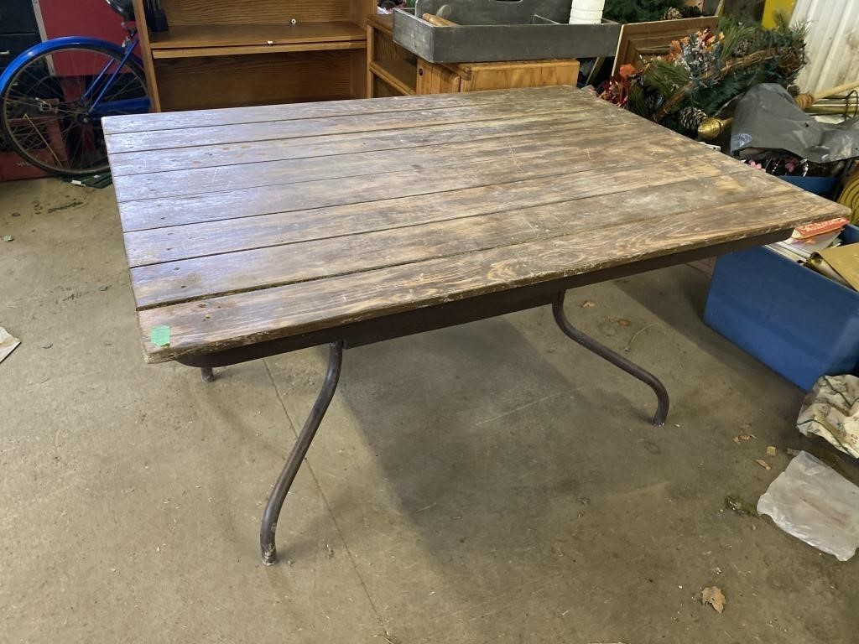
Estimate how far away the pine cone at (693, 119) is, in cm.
238.3
